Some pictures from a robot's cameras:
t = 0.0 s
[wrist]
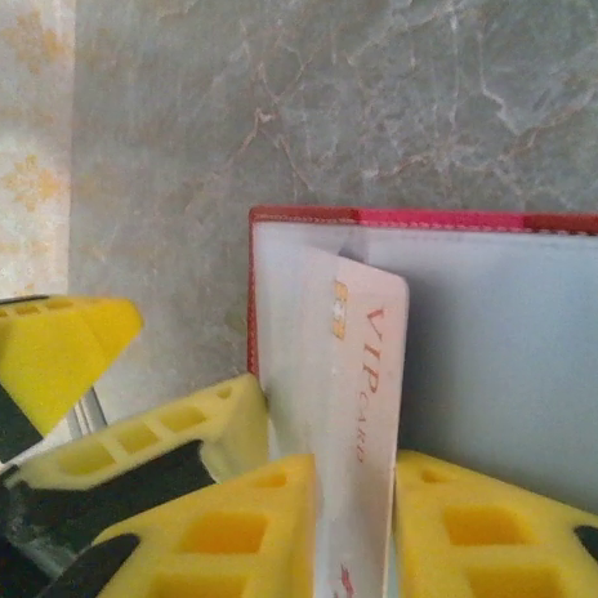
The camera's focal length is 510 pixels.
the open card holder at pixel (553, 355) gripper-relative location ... Right: 2.9cm; up: 3.1cm; back: 0.7cm.
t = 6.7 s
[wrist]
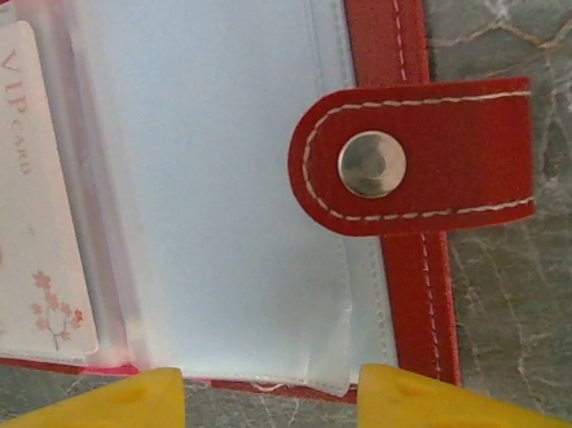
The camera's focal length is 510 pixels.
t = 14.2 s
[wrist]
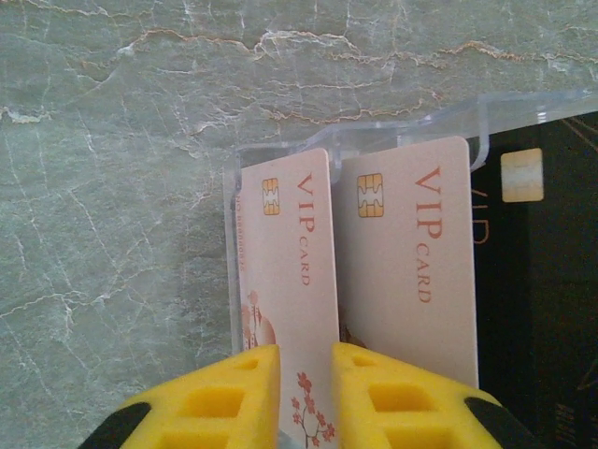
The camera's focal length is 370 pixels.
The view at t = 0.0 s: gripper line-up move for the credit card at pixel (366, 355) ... Right: 0.2cm; up: 2.1cm.
